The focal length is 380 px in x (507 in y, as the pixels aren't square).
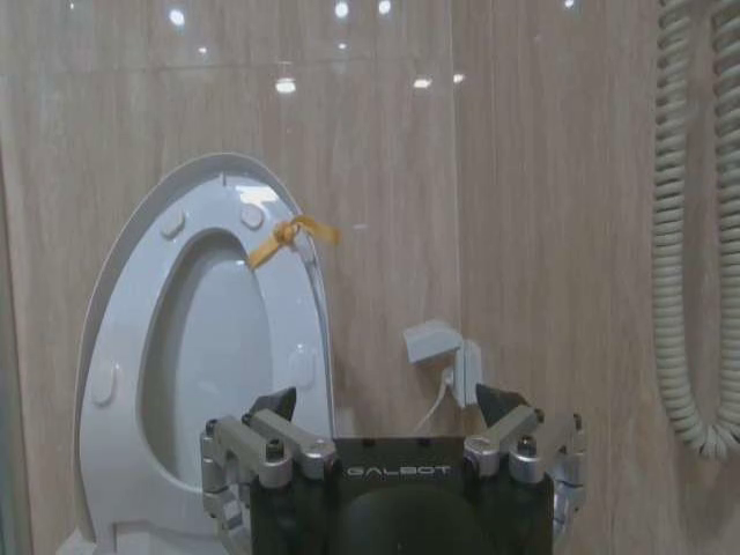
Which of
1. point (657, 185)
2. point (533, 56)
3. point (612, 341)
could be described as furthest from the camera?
point (533, 56)

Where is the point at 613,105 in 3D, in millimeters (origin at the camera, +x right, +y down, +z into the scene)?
(238, -132, 369)

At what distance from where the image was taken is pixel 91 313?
1.921 feet

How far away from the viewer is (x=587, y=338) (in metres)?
0.420

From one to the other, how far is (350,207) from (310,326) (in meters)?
0.394

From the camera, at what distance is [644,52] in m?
0.328

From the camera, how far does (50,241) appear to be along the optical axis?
866 mm

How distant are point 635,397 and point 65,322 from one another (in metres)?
1.098

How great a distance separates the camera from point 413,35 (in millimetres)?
904

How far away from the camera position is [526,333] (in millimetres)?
573

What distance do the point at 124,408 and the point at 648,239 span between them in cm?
67.2

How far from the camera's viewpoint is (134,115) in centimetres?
87.5

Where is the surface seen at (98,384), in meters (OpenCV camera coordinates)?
(-0.413, 0.115, 0.553)

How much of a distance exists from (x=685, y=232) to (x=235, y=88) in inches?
34.97

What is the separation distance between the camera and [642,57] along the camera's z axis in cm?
33.1

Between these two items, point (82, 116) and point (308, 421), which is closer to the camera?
point (308, 421)

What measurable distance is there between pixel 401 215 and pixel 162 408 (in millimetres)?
591

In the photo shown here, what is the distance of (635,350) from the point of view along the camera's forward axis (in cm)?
34.7

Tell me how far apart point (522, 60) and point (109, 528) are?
80.2 centimetres

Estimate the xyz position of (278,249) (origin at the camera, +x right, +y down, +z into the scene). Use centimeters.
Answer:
(-15.5, -4.0, 60.2)

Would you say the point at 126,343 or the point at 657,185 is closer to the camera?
the point at 657,185

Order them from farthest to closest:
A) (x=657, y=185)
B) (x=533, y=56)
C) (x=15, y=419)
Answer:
(x=15, y=419) → (x=533, y=56) → (x=657, y=185)

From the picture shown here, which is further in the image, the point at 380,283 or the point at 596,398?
the point at 380,283
